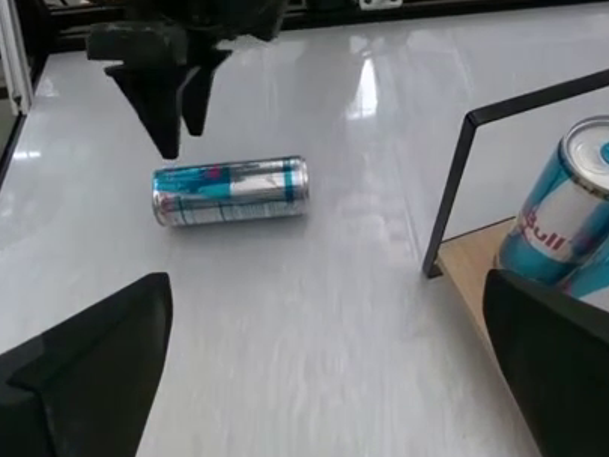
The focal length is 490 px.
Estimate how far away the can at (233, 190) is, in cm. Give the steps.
Real span: about 13.1 cm
Opposite edges: (154, 198), (307, 184)
Span in pixels = sqrt((307 - 154)^2 + (198 - 184)^2) = 154 px
Depth = focal length * real span / span in pixels = 490 * 13.1 / 154 = 41.7 cm
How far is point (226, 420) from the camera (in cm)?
35.9
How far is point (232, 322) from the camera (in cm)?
40.1
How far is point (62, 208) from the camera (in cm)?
48.4
